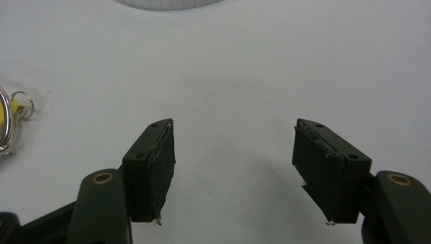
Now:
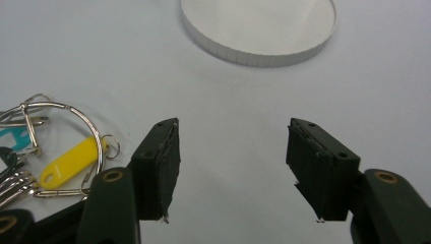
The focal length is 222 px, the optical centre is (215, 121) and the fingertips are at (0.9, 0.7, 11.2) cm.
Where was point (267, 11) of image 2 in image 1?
out of view
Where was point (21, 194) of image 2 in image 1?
out of view
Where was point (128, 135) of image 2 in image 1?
[48, 94]
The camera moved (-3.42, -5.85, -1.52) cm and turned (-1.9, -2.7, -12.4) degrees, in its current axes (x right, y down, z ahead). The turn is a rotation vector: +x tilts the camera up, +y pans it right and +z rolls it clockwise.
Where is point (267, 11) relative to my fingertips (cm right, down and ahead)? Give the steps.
Match in image 1: out of view, so can't triangulate
Depth ≈ 23.1 cm
Right of the camera ≈ 5.5 cm
Down from the camera ≈ -11.6 cm
From the fingertips = (right, down, depth) − fingertips = (5.5, -11.6, 23.1) − (0.9, 0.7, 11.2) = (4.6, -12.3, 11.9) cm
Would the fingertips close on that exact spot? no
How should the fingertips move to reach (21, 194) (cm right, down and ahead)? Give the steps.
Match in image 1: out of view, so can't triangulate
Depth ≈ 14.1 cm
Right of the camera = (x − centre x) × depth ÷ focal length = (21 − 215) × 14.1 ÷ 222 = -12.3 cm
Down from the camera = (y − centre y) × depth ÷ focal length = (194 − 121) × 14.1 ÷ 222 = 4.6 cm
From the fingertips = (right, down, depth) − fingertips = (-12.3, 4.6, 14.1) − (0.9, 0.7, 11.2) = (-13.2, 3.9, 2.9) cm
Would the fingertips close on that exact spot? no
